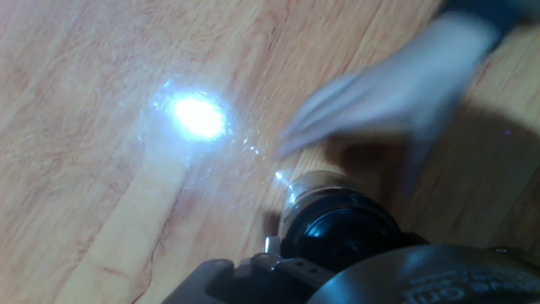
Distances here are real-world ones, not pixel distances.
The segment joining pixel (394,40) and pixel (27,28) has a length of 0.286 m.
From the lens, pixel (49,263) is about 0.301 m away.
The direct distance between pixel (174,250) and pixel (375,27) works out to 0.240 m.
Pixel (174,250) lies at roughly 0.306 m from the camera.
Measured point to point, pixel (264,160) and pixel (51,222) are 0.174 m apart.
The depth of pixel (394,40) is 0.307 m.
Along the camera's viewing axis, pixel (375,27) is 0.306 m out.
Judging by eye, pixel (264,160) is 0.306 m from the camera.
